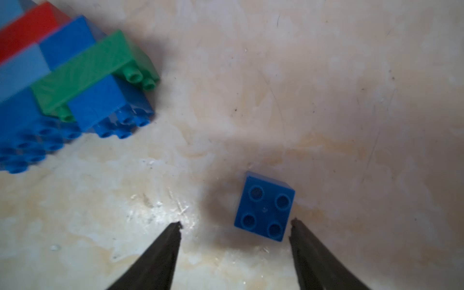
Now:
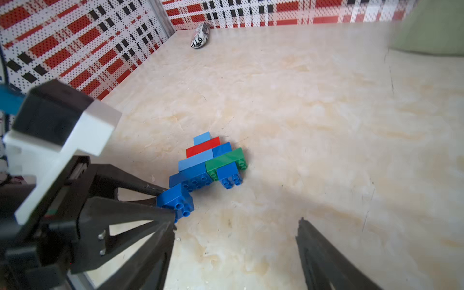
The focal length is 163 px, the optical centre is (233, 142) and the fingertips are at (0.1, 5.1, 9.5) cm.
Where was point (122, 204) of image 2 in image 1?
out of view
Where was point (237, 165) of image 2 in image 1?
[123, 82]
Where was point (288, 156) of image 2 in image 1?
[243, 43]
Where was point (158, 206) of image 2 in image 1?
out of view
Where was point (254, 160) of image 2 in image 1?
[173, 63]
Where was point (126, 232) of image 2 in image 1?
out of view
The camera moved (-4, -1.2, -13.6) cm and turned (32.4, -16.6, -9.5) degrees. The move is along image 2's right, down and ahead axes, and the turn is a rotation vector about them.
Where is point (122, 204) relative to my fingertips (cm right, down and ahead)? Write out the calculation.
Same point in image 1: out of view, so can't triangulate
Depth ~ 14.8 cm
Right of the camera ~ -10.1 cm
Down from the camera ~ 5.3 cm
Offset = (right, down, depth) - fingertips = (-10.1, 5.3, 14.8) - (0.1, 5.1, 9.5) = (-10.2, 0.2, 5.3) cm
Between the fingers? no
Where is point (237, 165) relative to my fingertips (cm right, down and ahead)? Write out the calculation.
Same point in image 1: (123, 82)
Lens distortion: small
Without the rotation = (123, 82) rotated by (-32.4, 16.6, 9.5) degrees = (188, 168)
Disparity in x = 188 - 237 = -49 px
Pixels from centre = 188 - 233 = -45 px
Depth = (focal length * move right - pixels from centre * move ahead) / disparity = (163 * (-4) - (-45) * (-13.6)) / (-49) = (-652 - 612) / (-49) = -1264 / (-49) = 25.8 cm
Right of the camera ~ 0.6 cm
Down from the camera ~ 3.3 cm
Offset = (right, down, depth) - fingertips = (0.6, 3.3, 25.8) - (0.1, 5.1, 9.5) = (0.5, -1.8, 16.3) cm
Between the fingers? no
